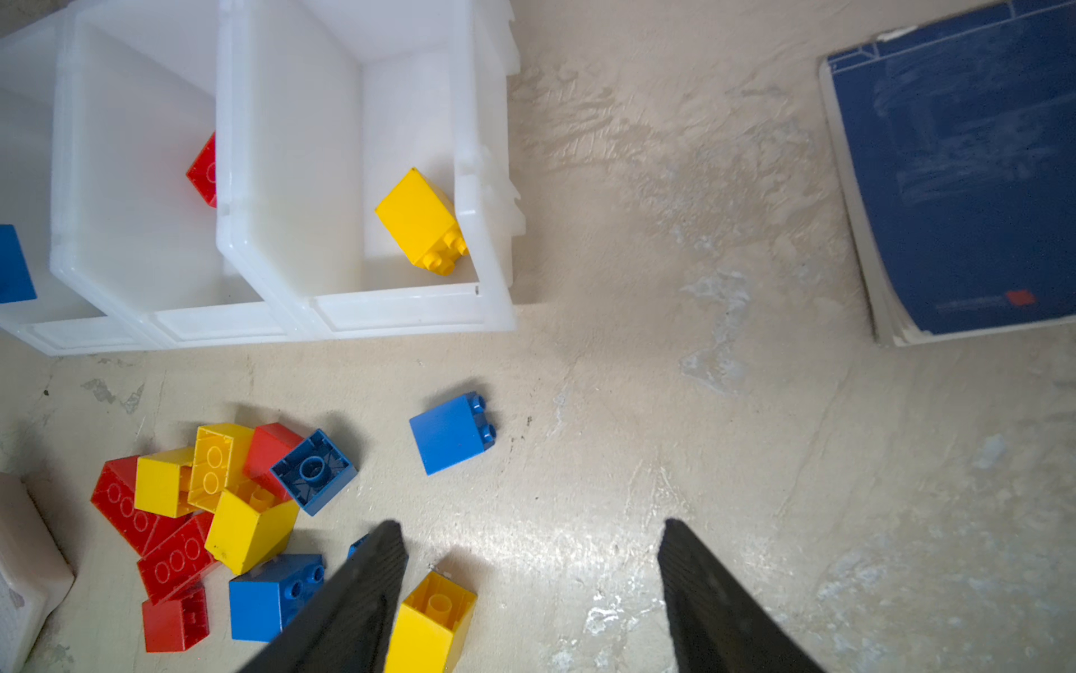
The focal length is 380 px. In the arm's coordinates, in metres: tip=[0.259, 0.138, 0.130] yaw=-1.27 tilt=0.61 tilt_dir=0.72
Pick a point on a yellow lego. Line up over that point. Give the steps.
Yellow lego: pixel (416, 211)
Going straight down, the gripper lands at: (587, 449)
Error right in the picture: about -0.083 m
Error up in the picture: about 0.119 m
Picture right, in the arm's axes = (cos(yaw), sin(yaw)) = (cos(-1.27), sin(-1.27)) = (0.296, -0.955)
Picture up, in the arm's axes = (-sin(yaw), cos(yaw)) = (0.955, 0.296)
Move = error right * picture right + error up * picture up = -0.083 * (0.296, -0.955) + 0.119 * (0.955, 0.296) = (0.089, 0.114) m
New position = tip + move = (0.259, 0.138) + (0.089, 0.114) = (0.348, 0.252) m
Distance to move = sqrt(0.089^2 + 0.114^2) = 0.145 m
Lined up already (within 0.02 m)? 0.145 >= 0.02, so no
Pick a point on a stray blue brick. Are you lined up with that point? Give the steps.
Stray blue brick: pixel (454, 433)
Going straight down, the gripper lands at: (587, 449)
Error right in the picture: about -0.071 m
Error up in the picture: about 0.008 m
Picture right, in the arm's axes = (cos(yaw), sin(yaw)) = (cos(-1.27), sin(-1.27)) = (0.296, -0.955)
Picture up, in the arm's axes = (-sin(yaw), cos(yaw)) = (0.955, 0.296)
Move = error right * picture right + error up * picture up = -0.071 * (0.296, -0.955) + 0.008 * (0.955, 0.296) = (-0.013, 0.070) m
New position = tip + move = (0.259, 0.138) + (-0.013, 0.070) = (0.246, 0.208) m
Distance to move = sqrt((-0.013)^2 + 0.070^2) = 0.071 m
Lined up (within 0.02 m)? 0.071 >= 0.02, so no
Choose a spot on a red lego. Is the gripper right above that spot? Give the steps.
Red lego: pixel (174, 620)
Going straight down, the gripper lands at: (587, 449)
Error right in the picture: about -0.285 m
Error up in the picture: about -0.121 m
Picture right, in the arm's axes = (cos(yaw), sin(yaw)) = (cos(-1.27), sin(-1.27)) = (0.296, -0.955)
Picture up, in the arm's axes = (-sin(yaw), cos(yaw)) = (0.955, 0.296)
Move = error right * picture right + error up * picture up = -0.285 * (0.296, -0.955) + (-0.121) * (0.955, 0.296) = (-0.200, 0.236) m
New position = tip + move = (0.259, 0.138) + (-0.200, 0.236) = (0.059, 0.374) m
Distance to move = sqrt((-0.200)^2 + 0.236^2) = 0.309 m
Lined up (within 0.02 m)? 0.309 >= 0.02, so no
